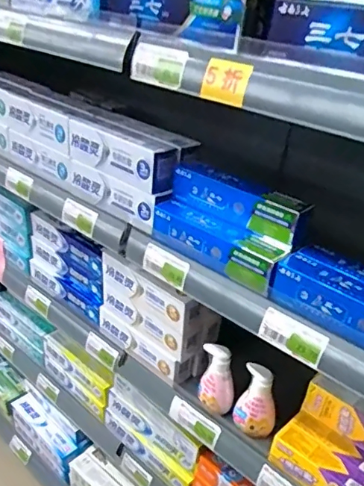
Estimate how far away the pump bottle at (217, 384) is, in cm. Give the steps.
Endpoints: (220, 345), (214, 414)
Physical span: about 10.4 cm
Span in the image = sqrt((220 - 214)^2 + (414 - 345)^2) = 69 px
Focal length: about 490 px
Distance = focal length * physical span / span in the image = 490 * 10.4 / 69 = 73.9 cm
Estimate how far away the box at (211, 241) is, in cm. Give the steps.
Endpoints: (153, 214), (273, 271)
Physical span: about 17.4 cm
Span in the image = sqrt((273 - 153)^2 + (271 - 214)^2) = 133 px
Distance = focal length * physical span / span in the image = 490 * 17.4 / 133 = 64.1 cm
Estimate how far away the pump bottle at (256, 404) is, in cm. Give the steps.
Endpoints: (268, 369), (248, 436)
Physical span: about 10.1 cm
Span in the image = sqrt((268 - 248)^2 + (436 - 369)^2) = 70 px
Distance = focal length * physical span / span in the image = 490 * 10.1 / 70 = 70.7 cm
